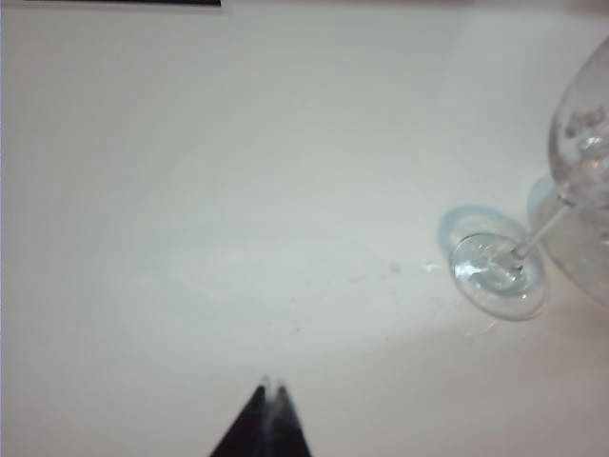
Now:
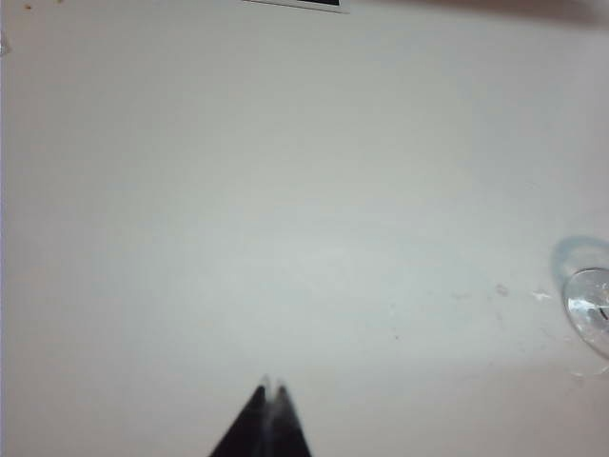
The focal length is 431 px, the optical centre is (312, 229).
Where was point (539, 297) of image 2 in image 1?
[428, 268]
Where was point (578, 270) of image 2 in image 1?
[462, 238]
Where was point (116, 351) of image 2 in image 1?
[7, 396]
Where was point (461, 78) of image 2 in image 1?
[347, 68]
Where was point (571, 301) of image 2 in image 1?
[457, 268]
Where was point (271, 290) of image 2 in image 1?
[168, 306]
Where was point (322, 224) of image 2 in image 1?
[217, 231]
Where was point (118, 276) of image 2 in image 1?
[1, 318]
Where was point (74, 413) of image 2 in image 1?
out of view
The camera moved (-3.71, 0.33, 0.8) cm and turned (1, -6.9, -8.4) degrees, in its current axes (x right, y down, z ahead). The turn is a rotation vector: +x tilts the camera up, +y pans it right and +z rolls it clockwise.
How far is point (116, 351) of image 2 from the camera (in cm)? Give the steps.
Match in image 1: (7, 396)
Lens distortion: small
Without the rotation = (7, 396) rotated by (-1, 6.9, 8.4) degrees = (58, 352)
Parallax in x = 58 − 116 = -58 px
Pixels from centre = 58 − 312 = -254 px
Depth = (focal length × move right − pixels from centre × move ahead) / parallax = (431 × (-3.71) − (-254) × 0.8) / (-58) = (-1599.01 − (-203.2)) / (-58) = -1395.81 / (-58) = 24.1 cm
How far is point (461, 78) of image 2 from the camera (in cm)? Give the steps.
Match in image 1: (347, 68)
Lens distortion: small
Without the rotation = (347, 68) rotated by (-1, 6.9, 8.4) degrees = (423, 84)
Parallax in x = 423 − 461 = -38 px
Pixels from centre = 423 − 312 = 111 px
Depth = (focal length × move right − pixels from centre × move ahead) / parallax = (431 × (-3.71) − 111 × 0.8) / (-38) = (-1599.01 − 88.8) / (-38) = -1687.81 / (-38) = 44.4 cm
